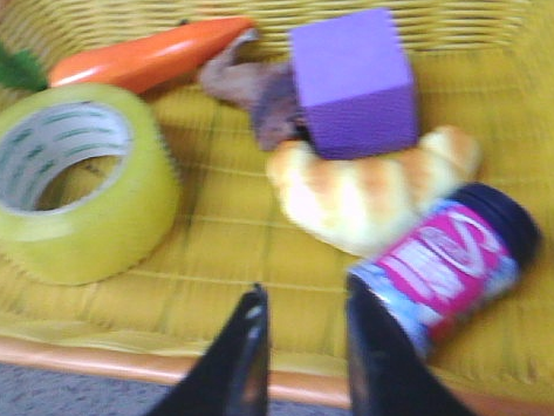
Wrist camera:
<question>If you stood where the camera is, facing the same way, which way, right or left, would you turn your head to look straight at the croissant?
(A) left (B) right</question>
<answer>(B)</answer>
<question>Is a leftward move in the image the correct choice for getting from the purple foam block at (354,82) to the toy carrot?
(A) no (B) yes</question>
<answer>(B)</answer>
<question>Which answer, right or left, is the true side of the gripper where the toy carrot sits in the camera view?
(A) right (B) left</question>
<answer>(B)</answer>
